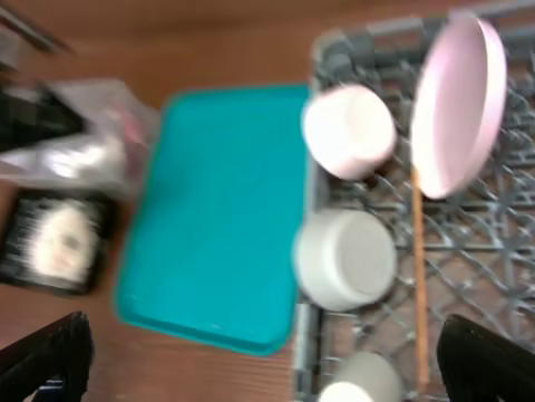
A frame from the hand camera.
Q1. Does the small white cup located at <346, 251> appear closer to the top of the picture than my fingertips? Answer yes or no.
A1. yes

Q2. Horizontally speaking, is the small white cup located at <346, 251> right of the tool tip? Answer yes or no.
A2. yes

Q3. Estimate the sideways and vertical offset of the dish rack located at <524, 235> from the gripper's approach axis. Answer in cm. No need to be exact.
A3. right by 30 centimetres, down by 14 centimetres

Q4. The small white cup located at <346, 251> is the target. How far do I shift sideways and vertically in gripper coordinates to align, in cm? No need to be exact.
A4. right by 8 centimetres, down by 13 centimetres

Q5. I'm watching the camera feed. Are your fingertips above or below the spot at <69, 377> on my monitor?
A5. above

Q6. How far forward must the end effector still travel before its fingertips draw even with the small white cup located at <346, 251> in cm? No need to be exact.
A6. 25 centimetres

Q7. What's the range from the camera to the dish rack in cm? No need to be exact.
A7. 41 centimetres

